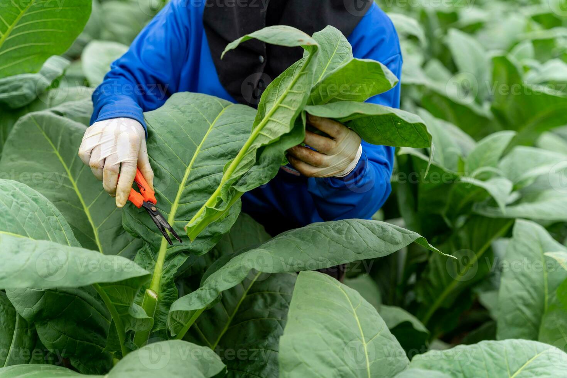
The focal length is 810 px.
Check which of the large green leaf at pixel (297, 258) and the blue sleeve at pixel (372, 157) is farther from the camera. The blue sleeve
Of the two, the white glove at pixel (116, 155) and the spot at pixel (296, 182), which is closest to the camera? The white glove at pixel (116, 155)
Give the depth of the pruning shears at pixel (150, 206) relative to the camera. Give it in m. 1.55 metres
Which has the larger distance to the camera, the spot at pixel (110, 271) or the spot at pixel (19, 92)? The spot at pixel (19, 92)
